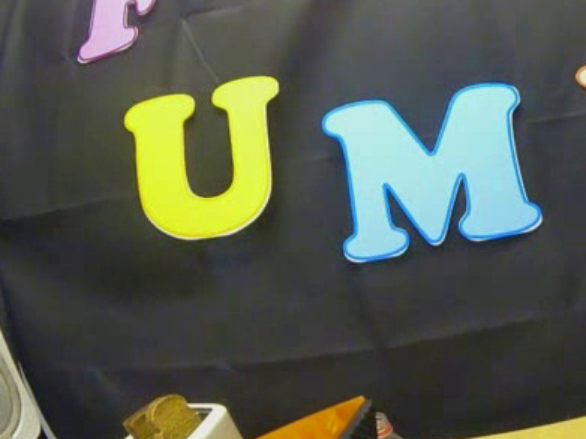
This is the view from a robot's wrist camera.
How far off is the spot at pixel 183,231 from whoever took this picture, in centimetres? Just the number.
97.8
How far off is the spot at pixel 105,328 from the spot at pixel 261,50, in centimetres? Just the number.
76.1
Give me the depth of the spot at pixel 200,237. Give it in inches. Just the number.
38.2
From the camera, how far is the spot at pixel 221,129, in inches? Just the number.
38.1
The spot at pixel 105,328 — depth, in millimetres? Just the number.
1028
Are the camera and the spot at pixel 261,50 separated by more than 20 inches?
Yes.
